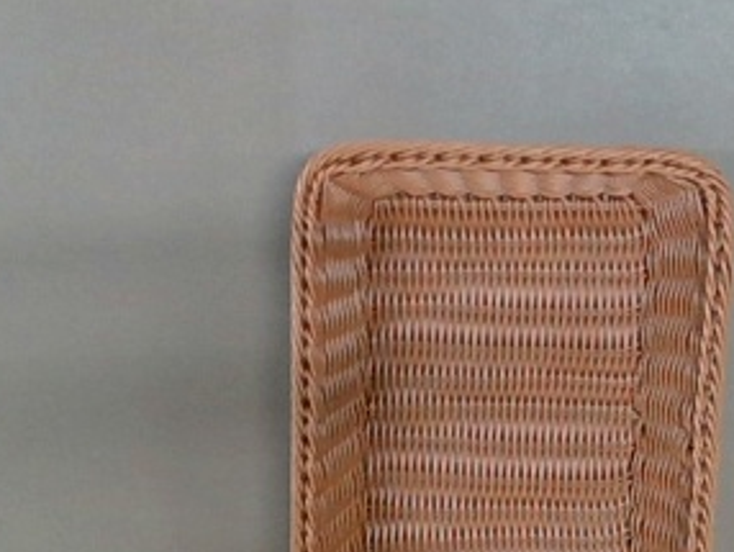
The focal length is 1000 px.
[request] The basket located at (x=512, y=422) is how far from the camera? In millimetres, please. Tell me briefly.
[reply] 614 millimeters from the camera.
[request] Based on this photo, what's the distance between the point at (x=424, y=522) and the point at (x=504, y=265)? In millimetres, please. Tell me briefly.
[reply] I'd say 172 millimeters.
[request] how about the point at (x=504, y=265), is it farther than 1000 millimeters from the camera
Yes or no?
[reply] no
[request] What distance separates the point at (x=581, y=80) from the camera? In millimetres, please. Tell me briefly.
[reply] Somewhere near 579 millimeters.
